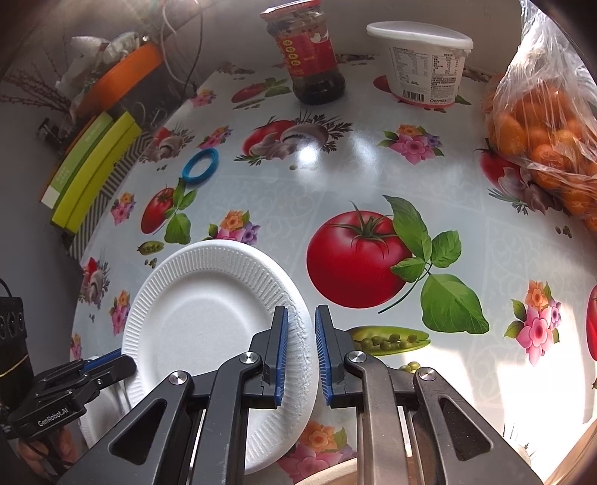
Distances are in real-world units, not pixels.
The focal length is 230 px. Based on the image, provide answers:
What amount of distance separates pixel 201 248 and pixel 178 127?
0.306 meters

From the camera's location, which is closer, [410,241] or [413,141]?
[410,241]

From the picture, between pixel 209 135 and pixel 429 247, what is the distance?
1.023 ft

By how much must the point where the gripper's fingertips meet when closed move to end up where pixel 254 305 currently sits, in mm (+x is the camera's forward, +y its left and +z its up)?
(14, 29, 3)

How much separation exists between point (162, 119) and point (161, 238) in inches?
17.05

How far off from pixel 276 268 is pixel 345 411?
0.319 ft

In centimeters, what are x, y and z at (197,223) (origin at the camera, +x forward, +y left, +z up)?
(20.8, 9.8, 3.0)

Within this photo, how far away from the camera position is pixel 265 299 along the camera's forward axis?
0.455 ft

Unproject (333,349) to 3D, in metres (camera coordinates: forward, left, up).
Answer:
(0.083, -0.014, -0.037)

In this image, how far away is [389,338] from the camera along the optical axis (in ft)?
0.389

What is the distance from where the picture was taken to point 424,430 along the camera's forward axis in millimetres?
46

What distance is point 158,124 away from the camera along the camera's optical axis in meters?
0.426

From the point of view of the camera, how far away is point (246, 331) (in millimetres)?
142

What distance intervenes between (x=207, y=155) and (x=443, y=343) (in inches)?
12.02

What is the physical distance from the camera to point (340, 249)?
15.0 centimetres

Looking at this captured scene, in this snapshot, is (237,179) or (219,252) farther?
(237,179)

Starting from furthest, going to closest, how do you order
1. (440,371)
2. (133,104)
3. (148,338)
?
(133,104)
(148,338)
(440,371)

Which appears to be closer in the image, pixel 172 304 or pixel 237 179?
pixel 172 304

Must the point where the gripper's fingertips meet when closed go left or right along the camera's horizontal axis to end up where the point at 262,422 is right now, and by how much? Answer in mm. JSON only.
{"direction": "left", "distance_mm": 22}

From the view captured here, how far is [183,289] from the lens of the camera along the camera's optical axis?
16.6cm

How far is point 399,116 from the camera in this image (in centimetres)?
18.9

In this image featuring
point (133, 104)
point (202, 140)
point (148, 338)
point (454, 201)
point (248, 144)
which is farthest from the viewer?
point (133, 104)

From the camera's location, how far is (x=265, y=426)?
4.04 inches

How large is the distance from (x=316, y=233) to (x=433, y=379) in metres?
0.121

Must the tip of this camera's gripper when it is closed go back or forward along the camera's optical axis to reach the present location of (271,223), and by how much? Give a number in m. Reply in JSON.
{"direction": "forward", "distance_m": 0.048}

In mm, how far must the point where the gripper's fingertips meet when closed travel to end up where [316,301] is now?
17

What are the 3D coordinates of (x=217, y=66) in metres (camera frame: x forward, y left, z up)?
(0.358, 0.178, 0.412)
